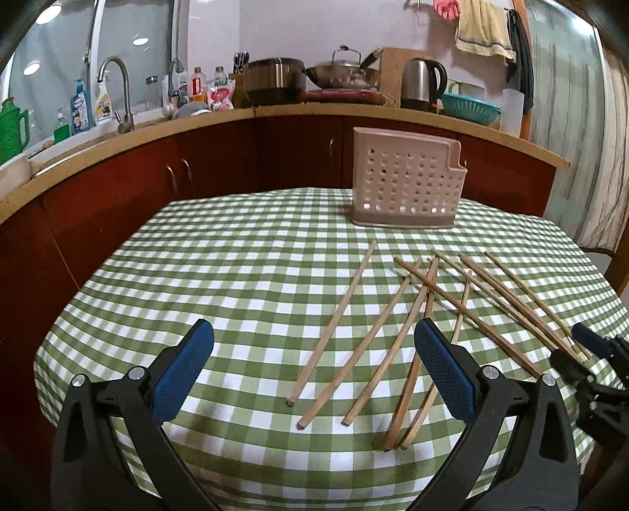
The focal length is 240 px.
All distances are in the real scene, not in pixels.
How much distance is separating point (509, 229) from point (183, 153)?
0.843m

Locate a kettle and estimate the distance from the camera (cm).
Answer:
(421, 85), 66.9 cm

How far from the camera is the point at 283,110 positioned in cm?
74.4

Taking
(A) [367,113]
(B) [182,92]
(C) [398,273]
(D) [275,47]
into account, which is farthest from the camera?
(D) [275,47]

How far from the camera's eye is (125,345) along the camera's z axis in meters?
0.178

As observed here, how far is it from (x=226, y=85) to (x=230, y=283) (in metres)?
1.112

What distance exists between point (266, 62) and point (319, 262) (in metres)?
0.954

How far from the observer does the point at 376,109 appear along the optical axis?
2.035 ft

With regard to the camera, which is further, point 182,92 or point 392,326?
point 182,92

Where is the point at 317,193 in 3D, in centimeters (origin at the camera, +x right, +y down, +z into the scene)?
(0.6, -12.8, 50.1)

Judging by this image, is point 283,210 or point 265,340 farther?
point 283,210

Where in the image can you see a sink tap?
(126,92)

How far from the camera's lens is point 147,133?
1.468 ft

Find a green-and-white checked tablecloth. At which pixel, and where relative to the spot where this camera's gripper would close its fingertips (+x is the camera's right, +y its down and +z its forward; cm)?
(236, 256), offset (-10.4, -3.2, 18.0)

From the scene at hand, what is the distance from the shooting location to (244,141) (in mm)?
810

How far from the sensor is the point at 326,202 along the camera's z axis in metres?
0.448

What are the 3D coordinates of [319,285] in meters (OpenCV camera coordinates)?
(0.004, 0.034, 0.263)

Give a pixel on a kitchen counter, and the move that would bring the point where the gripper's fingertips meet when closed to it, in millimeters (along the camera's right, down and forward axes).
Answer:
(275, 112), offset (-141, -543, 629)

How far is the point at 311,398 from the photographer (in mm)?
158

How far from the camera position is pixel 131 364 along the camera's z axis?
0.531ft

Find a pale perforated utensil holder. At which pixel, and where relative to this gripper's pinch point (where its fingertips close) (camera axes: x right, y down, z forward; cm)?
(405, 181), offset (13.2, -14.1, 19.5)

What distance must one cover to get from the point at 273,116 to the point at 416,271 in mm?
785
